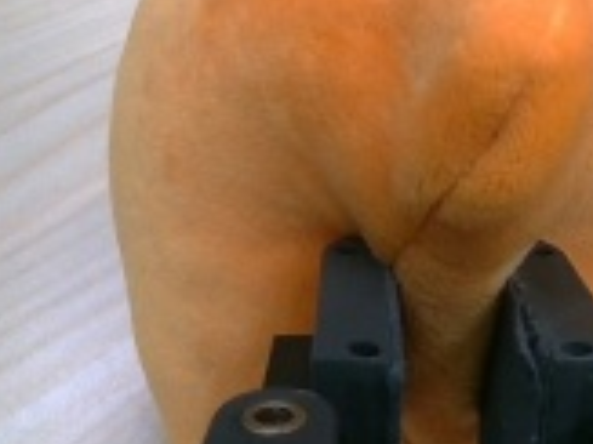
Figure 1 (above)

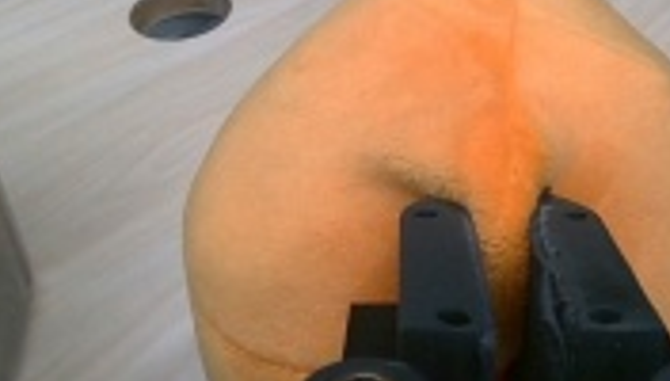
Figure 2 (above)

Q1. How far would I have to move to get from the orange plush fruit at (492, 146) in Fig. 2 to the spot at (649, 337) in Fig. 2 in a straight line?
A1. A string stretched from the orange plush fruit at (492, 146) in Fig. 2 to the spot at (649, 337) in Fig. 2 would measure 3.9 cm.

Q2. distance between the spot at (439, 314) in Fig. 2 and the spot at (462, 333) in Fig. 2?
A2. The real-world distance between the spot at (439, 314) in Fig. 2 and the spot at (462, 333) in Fig. 2 is approximately 0.4 cm.

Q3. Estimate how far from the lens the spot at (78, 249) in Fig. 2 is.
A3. From the lens, the spot at (78, 249) in Fig. 2 is about 31.4 cm away.

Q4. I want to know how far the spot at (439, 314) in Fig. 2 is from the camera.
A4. The distance between the lens and the spot at (439, 314) in Fig. 2 is 8.0 cm.

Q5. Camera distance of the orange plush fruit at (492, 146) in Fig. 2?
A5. The distance between the lens and the orange plush fruit at (492, 146) in Fig. 2 is 10.7 cm.

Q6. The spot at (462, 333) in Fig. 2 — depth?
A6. The distance from the camera to the spot at (462, 333) in Fig. 2 comes out to 7.7 cm.

